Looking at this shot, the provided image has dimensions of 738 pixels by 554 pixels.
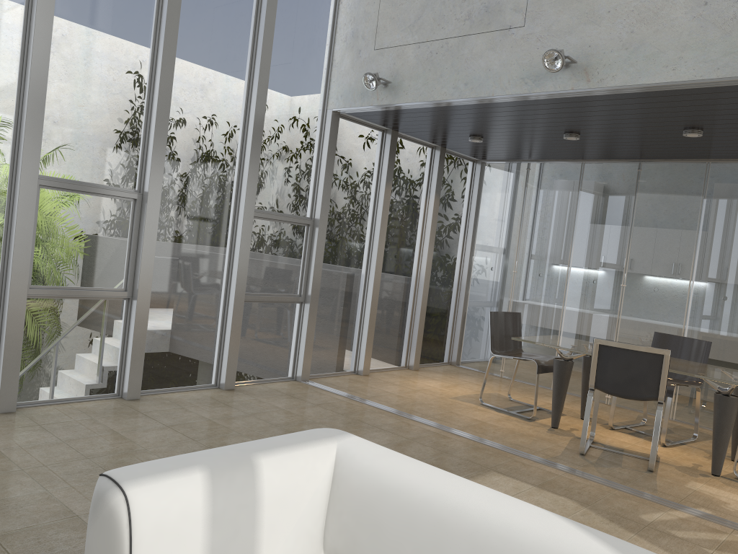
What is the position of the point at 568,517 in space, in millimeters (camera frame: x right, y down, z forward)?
(1149, 1380, 3670)

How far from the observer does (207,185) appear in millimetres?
5413

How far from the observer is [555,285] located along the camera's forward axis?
7560 mm

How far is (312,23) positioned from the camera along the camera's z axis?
6.05 m

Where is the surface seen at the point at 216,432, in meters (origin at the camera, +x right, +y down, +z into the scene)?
(-1.06, 1.08, 4.45)

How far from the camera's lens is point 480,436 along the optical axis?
5146 mm

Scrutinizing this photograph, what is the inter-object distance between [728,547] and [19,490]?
3751 mm

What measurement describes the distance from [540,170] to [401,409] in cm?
364

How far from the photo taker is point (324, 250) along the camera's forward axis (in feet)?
21.4

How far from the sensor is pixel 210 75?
5.32 m

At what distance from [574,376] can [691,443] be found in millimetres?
1712

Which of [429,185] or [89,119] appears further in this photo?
[429,185]

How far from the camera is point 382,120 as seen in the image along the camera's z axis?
6480 millimetres

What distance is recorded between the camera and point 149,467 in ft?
5.96

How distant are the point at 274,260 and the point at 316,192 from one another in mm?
819

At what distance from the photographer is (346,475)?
2.12 meters

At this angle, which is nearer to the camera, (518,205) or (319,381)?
(319,381)

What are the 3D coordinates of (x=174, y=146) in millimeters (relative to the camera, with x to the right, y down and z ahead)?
(-1564, -1053, 5146)

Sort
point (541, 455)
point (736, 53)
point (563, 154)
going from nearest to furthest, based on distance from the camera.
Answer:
point (736, 53)
point (541, 455)
point (563, 154)

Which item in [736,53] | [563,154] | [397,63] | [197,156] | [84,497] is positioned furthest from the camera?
[563,154]

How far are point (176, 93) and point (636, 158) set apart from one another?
4.74 meters

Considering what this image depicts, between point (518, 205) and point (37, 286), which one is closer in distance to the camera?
point (37, 286)

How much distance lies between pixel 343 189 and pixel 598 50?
2927 mm
